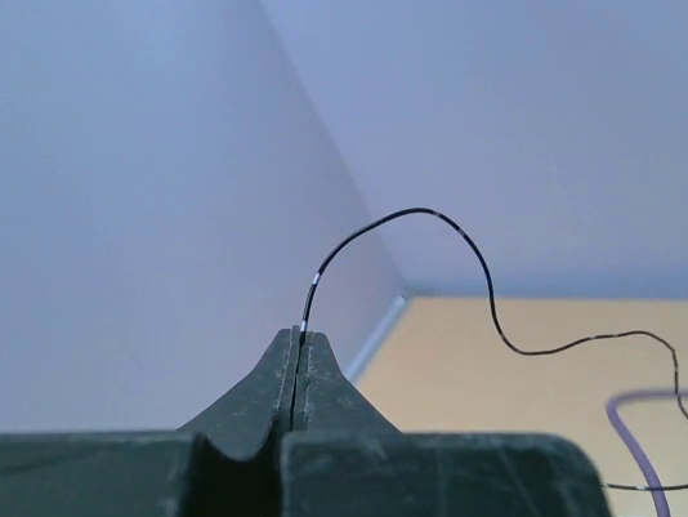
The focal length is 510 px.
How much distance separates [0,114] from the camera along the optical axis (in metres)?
0.552

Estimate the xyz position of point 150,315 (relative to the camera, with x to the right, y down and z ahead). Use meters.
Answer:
(-0.268, 0.078, 0.682)

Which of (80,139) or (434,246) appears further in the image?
(434,246)

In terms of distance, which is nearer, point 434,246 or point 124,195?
point 124,195

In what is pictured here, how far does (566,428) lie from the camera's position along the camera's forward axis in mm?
678

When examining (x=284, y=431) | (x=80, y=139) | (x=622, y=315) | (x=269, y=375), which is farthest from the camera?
(x=622, y=315)

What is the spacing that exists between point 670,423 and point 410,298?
557mm

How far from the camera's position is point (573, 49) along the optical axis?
65.1 centimetres

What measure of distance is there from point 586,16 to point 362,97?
35.2cm

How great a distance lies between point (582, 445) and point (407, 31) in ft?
2.027

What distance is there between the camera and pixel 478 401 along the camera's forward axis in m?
0.781

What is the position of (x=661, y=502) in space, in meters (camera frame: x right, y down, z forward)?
(0.351, 0.269, 0.553)

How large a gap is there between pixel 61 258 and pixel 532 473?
2.193 feet

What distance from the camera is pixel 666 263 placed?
29.83 inches

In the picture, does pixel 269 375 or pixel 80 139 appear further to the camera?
pixel 80 139

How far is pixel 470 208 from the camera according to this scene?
2.908ft

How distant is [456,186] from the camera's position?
0.872m

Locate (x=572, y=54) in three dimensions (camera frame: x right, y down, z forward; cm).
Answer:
(28.8, -25.6, 65.7)

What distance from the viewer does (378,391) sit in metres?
0.899

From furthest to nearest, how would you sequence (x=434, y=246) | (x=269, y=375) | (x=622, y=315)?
(x=434, y=246) → (x=622, y=315) → (x=269, y=375)

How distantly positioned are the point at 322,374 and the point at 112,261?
2.027 feet

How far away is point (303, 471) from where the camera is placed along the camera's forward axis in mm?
32

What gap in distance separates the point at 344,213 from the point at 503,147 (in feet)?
1.051
